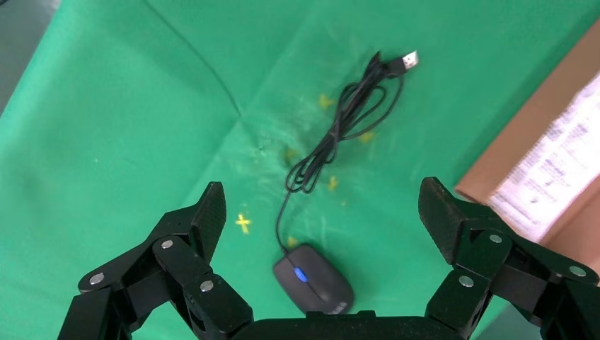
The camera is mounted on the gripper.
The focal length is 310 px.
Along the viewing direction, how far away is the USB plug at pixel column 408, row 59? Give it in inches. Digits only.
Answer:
11.7
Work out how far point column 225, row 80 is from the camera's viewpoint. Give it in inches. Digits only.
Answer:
11.1
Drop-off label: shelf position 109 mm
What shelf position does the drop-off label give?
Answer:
109 mm
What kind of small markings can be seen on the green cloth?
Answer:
There are small yellow marks on it, at least one shaped like a cross.
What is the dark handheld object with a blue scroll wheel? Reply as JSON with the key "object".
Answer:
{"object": "computer mouse"}
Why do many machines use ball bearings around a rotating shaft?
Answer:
Ball bearings reduce friction so the shaft can turn smoothly with less wear.
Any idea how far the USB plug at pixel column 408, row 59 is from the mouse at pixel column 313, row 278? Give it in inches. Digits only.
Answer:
9.9
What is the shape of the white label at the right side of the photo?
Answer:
The white label looks rectangular, with part of it cut off by the edge of the photo.
